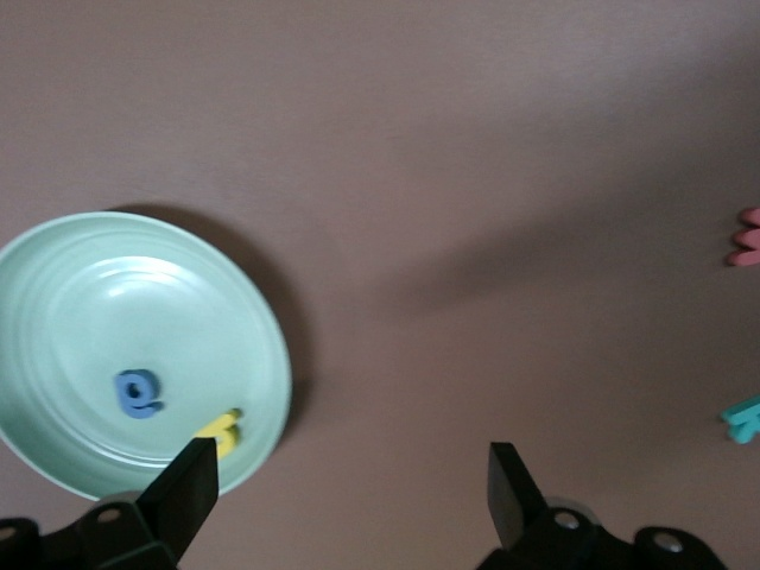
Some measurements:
Operator question: is the green plate at 109,293 to the gripper's left in this view?
=> Yes
What's the camera depth reading for the green plate at 109,293?
=> 29.2 cm
In the camera's picture, would you move the gripper up or down to point at the green plate at 109,293?
=> Up
